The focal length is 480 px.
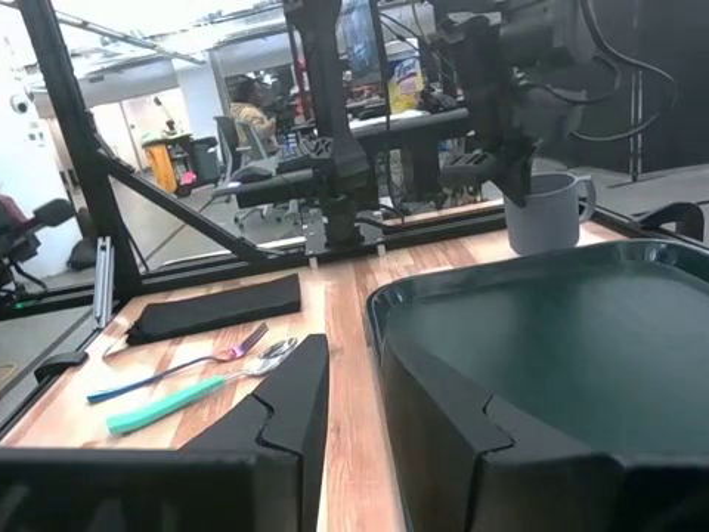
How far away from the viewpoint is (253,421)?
0.212ft

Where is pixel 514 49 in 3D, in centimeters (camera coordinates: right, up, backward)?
(14.9, 20.3, -46.8)

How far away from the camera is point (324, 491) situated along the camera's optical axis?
1.044 ft

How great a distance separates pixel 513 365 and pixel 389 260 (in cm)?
33.4

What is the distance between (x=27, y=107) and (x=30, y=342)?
2.184 meters

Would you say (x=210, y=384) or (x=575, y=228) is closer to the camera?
(x=210, y=384)

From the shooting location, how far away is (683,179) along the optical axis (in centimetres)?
370.7

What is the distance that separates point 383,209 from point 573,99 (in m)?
0.368

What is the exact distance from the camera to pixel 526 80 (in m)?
0.502

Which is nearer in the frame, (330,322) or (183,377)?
(183,377)

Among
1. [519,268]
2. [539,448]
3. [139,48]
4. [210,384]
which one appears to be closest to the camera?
[539,448]

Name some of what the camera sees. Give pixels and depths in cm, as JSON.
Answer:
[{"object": "mug", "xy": [548, 212], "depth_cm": 60.0}]

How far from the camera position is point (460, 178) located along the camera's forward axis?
20.15 inches

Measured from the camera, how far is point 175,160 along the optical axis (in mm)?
4457

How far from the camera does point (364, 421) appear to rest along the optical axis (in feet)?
1.251

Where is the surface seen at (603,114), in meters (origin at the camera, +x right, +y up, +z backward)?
(1.977, 1.212, -4.048)

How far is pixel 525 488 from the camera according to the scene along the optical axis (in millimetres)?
51

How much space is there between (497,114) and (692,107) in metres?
4.175
